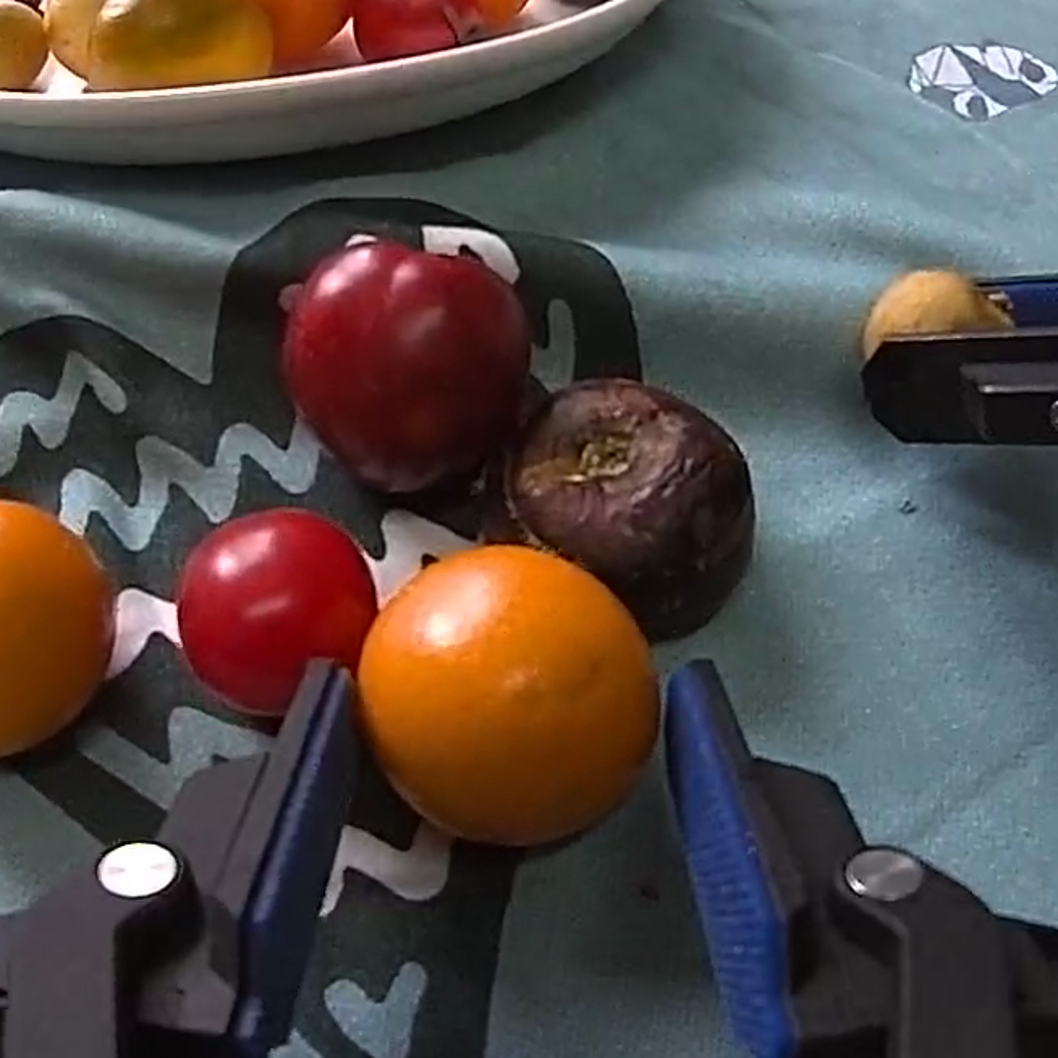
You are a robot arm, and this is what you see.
(1) Reading the picture downward from its upper edge, which comes last, the red plum or the small red tomato located at (277,612)?
Solution: the small red tomato
(2) Which way would a fan aimed from the red plum at the dark wrinkled fruit located at (633,486) push the air, left or right as seen by the camera?
Solution: right
(3) Which of the two gets the smaller horizontal pixel coordinate, the small red tomato located at (277,612) or the orange located at (508,693)?
Solution: the small red tomato
(4) To drag the dark wrinkled fruit located at (633,486) away from the small red tomato located at (277,612), should I pull it rightward in the picture?
Solution: yes
(5) Suppose you tipped the photo onto its side so its top edge faced right. Which of the orange located at (508,693) or the red plum would sit nearer the left edge?
Solution: the orange
